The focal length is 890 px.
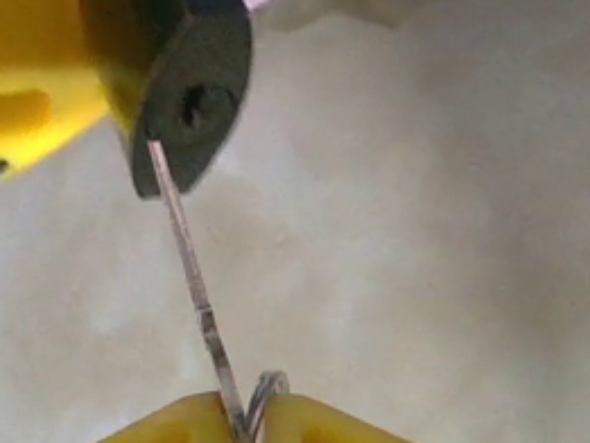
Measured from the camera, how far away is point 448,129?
0.13 metres

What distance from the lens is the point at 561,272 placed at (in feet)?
0.37

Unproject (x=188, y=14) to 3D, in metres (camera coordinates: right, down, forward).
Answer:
(-0.011, -0.020, 0.086)

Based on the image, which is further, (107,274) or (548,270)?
(107,274)

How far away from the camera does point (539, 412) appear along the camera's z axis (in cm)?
11.1

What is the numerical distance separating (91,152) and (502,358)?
0.12m

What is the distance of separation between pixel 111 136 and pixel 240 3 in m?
0.11

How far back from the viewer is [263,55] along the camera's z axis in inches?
6.68

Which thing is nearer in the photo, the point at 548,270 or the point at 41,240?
the point at 548,270

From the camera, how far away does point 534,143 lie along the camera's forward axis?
123 millimetres

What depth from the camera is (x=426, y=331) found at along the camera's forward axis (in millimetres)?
125

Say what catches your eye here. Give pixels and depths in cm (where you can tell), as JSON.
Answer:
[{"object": "small dark padlock", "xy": [181, 35], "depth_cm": 8.7}, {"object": "thin silvery key", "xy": [195, 283]}]

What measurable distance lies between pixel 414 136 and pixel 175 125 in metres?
0.05

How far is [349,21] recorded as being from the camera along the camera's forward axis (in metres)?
0.16

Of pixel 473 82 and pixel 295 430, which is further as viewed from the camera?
pixel 473 82

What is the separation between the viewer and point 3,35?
4.09 inches

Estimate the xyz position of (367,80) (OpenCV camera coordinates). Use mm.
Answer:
(12, -24, 148)
